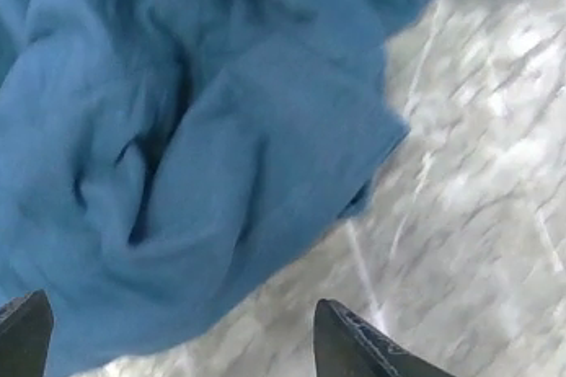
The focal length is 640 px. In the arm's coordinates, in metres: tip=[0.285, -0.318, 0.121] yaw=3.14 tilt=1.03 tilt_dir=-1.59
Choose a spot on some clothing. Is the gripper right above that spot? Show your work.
Clothing: pixel (150, 118)
Where the gripper would land: (183, 318)
Offset right in the picture: about -0.012 m
Offset up in the picture: about 0.069 m
Picture right, in the arm's axes = (cos(yaw), sin(yaw)) = (cos(3.14), sin(3.14)) = (-1.000, 0.002)
Picture up, in the arm's axes = (-sin(yaw), cos(yaw)) = (-0.002, -1.000)
Move = offset right * picture right + offset up * picture up = -0.012 * (-1.000, 0.002) + 0.069 * (-0.002, -1.000) = (0.012, -0.069) m
Goal = tip + move = (0.285, -0.318) + (0.012, -0.069) = (0.297, -0.387) m
Length of the move = sqrt(0.012^2 + (-0.069)^2) = 0.070 m
Lined up (within 0.02 m)? 0.070 >= 0.02, so no
